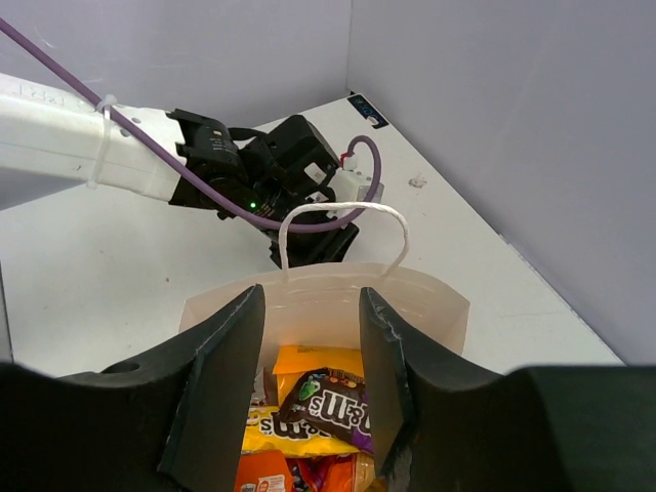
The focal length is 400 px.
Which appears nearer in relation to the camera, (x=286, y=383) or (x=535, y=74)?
(x=286, y=383)

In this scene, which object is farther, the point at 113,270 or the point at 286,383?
the point at 113,270

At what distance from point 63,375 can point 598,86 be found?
0.718m

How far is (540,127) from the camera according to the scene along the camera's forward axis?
0.521 metres

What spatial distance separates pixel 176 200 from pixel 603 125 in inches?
18.30

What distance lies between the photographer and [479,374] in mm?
72

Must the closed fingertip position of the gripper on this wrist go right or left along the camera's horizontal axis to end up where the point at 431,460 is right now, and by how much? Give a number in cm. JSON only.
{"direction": "right", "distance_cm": 2.1}

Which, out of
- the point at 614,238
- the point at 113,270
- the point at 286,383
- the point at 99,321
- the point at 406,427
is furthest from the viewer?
the point at 113,270

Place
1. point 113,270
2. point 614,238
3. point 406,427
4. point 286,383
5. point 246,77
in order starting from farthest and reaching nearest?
point 246,77, point 113,270, point 614,238, point 286,383, point 406,427

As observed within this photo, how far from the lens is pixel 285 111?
2.753 ft

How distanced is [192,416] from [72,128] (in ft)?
0.932

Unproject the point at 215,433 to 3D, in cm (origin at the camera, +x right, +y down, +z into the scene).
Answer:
(-2.4, 3.9, 8.6)

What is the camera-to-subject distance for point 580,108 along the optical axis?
463mm

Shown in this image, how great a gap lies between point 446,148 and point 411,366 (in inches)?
26.78

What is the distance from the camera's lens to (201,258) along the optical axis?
1.981 feet

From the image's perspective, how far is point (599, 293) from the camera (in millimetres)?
542

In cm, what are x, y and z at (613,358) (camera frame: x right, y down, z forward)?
(38.7, 14.4, 53.9)

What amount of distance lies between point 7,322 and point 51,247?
0.402ft

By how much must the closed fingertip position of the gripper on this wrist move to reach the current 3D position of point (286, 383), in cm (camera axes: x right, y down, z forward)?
(-3.0, 9.8, 19.9)

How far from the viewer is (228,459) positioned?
0.097m

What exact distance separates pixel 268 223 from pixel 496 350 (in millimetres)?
360

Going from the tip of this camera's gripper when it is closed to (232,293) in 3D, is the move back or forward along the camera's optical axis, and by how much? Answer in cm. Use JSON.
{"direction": "forward", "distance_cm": 13.4}

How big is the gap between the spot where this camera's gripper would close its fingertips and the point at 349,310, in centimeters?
18.3

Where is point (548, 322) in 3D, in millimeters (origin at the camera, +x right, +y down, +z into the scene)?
(313, 100, 565)

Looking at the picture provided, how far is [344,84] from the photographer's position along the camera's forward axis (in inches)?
34.14

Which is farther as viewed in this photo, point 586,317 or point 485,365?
point 586,317

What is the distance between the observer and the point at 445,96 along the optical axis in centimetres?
64.6
